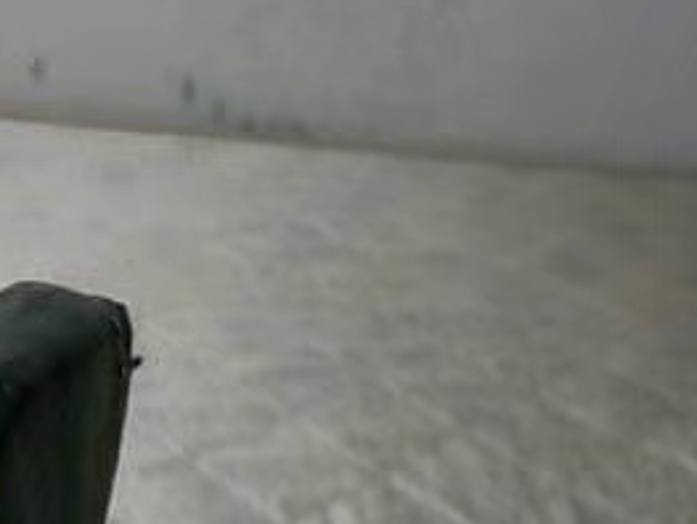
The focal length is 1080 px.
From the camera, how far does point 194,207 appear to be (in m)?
1.151

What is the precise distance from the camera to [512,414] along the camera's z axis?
85.9 centimetres

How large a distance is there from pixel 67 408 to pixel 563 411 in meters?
0.816

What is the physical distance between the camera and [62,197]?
1.147m

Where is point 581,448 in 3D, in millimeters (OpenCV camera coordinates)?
(181, 145, 827)

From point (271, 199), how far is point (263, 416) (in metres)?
0.412

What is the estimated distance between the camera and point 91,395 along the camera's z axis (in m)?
0.091

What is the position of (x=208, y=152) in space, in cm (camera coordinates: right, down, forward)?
(-16.6, -13.1, 129.4)

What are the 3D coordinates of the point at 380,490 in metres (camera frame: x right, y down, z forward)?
(0.023, 0.161, 0.760)

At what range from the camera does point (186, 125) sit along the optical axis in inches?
53.51

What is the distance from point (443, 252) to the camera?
1108 mm

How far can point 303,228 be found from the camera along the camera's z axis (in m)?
1.129

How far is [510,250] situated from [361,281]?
0.609 feet

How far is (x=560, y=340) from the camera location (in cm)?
97.3

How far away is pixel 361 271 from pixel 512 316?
0.156m

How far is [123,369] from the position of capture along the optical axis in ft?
0.329

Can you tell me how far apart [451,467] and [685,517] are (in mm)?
171
